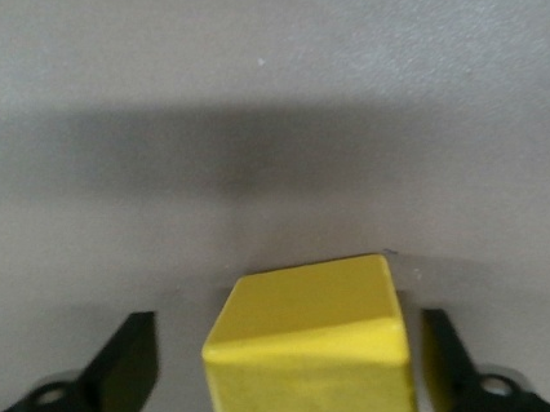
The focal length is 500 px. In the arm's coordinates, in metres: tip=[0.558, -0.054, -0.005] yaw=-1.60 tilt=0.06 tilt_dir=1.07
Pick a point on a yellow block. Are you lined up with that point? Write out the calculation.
Yellow block: pixel (306, 353)
Spot straight below the gripper: (289, 324)
Gap right in the image ≈ 0.009 m
Gap up in the image ≈ 0.014 m (measured parallel to the ground, though from here the point appears below the landing spot)
Image right, in the arm's axes = (cos(yaw), sin(yaw)) = (cos(-1.60), sin(-1.60)) = (-0.029, -1.000)
Image up, in the arm's axes = (-sin(yaw), cos(yaw)) = (1.000, -0.029)
Move = gap right * image right + gap up * image up = 0.009 * (-0.029, -1.000) + 0.014 * (1.000, -0.029) = (0.014, -0.009) m
Target = tip + move = (0.558, -0.054) + (0.014, -0.009) = (0.572, -0.063) m
Distance to move = sqrt(0.014^2 + (-0.009)^2) = 0.017 m
Lined up (within 0.02 m)? 0.017 < 0.02, so yes
